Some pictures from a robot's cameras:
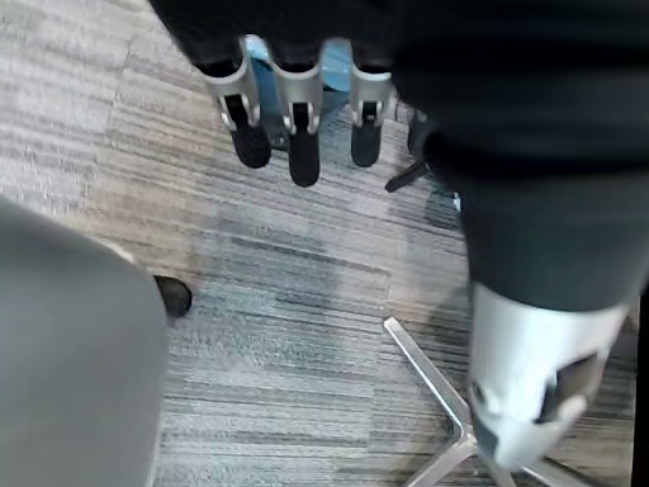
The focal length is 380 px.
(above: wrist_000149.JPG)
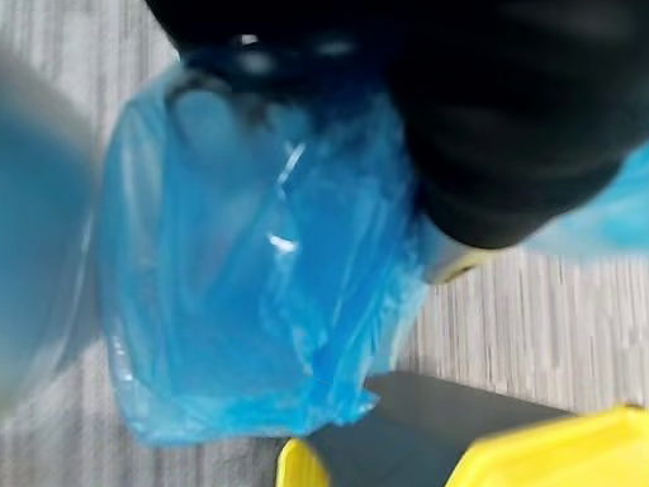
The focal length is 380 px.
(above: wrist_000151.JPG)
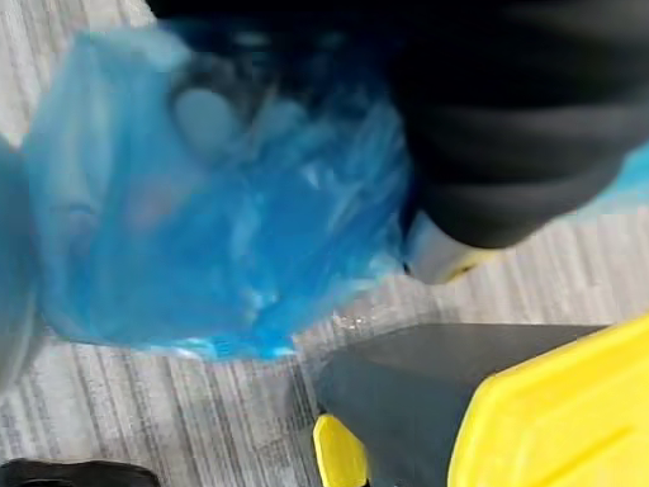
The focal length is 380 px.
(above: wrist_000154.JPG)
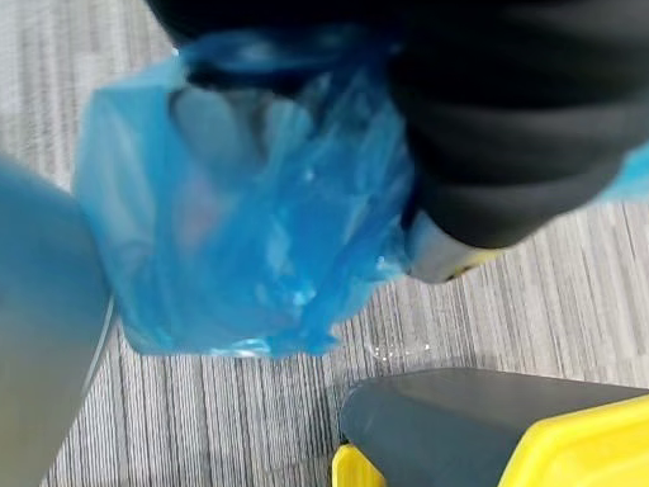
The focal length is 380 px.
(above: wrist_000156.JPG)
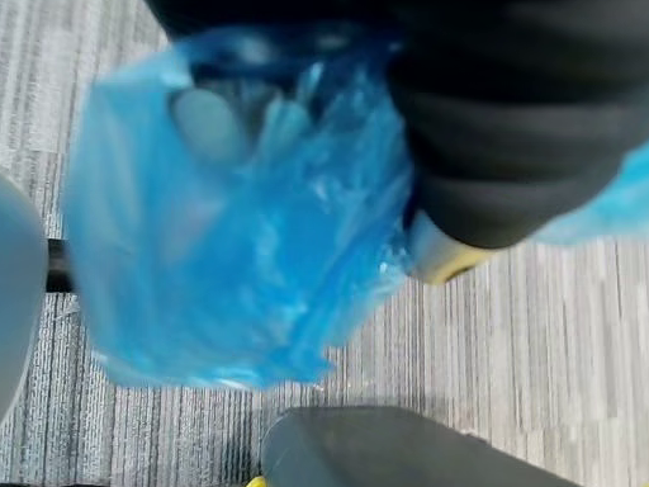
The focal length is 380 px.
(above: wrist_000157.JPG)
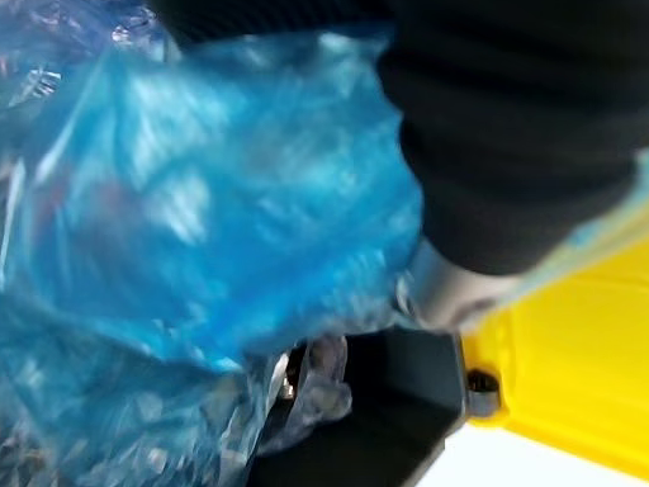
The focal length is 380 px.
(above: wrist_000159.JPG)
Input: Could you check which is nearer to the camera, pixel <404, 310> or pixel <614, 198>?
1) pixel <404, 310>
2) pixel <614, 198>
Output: 2) pixel <614, 198>
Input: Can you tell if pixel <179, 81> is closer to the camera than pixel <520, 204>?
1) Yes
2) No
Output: 2) No
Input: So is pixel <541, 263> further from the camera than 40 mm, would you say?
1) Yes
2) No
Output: 1) Yes
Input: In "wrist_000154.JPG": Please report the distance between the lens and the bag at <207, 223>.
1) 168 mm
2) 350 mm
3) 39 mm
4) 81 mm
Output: 4) 81 mm
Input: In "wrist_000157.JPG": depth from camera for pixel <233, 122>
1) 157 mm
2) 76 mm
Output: 2) 76 mm
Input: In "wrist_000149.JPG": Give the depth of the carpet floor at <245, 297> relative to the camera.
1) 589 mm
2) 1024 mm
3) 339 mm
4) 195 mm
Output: 1) 589 mm
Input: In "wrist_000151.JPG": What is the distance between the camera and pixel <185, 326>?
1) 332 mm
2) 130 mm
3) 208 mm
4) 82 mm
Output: 4) 82 mm
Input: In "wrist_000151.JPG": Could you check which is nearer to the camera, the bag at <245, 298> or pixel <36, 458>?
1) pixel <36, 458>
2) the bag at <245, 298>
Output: 2) the bag at <245, 298>
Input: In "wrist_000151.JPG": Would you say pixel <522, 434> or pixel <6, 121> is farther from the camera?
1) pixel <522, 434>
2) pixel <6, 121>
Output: 1) pixel <522, 434>
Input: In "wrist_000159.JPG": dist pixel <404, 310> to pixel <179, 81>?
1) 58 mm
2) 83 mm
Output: 2) 83 mm
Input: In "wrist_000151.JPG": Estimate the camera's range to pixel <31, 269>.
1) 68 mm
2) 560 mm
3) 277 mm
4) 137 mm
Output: 1) 68 mm
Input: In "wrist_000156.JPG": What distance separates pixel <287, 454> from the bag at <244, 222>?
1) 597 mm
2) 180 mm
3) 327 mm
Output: 1) 597 mm
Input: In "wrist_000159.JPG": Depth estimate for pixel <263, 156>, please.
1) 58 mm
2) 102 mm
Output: 2) 102 mm
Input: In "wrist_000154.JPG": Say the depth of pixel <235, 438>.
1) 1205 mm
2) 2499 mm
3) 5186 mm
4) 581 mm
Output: 4) 581 mm
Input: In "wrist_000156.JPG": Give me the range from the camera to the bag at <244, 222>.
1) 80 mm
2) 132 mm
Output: 1) 80 mm
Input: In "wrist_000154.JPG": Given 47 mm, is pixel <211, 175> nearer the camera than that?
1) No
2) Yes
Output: 1) No
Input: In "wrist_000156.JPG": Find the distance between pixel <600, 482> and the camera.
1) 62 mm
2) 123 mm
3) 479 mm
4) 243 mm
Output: 4) 243 mm
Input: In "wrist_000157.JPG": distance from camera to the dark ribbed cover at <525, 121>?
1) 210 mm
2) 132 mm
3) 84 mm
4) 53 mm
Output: 4) 53 mm
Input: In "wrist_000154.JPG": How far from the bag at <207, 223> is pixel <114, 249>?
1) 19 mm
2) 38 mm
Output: 1) 19 mm
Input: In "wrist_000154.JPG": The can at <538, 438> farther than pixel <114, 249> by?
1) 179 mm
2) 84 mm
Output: 1) 179 mm
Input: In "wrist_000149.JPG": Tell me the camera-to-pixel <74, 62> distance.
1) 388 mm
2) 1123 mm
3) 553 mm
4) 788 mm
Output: 3) 553 mm
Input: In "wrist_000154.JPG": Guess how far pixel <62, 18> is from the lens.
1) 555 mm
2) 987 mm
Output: 1) 555 mm
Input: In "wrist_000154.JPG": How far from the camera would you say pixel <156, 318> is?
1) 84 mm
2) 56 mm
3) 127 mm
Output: 1) 84 mm
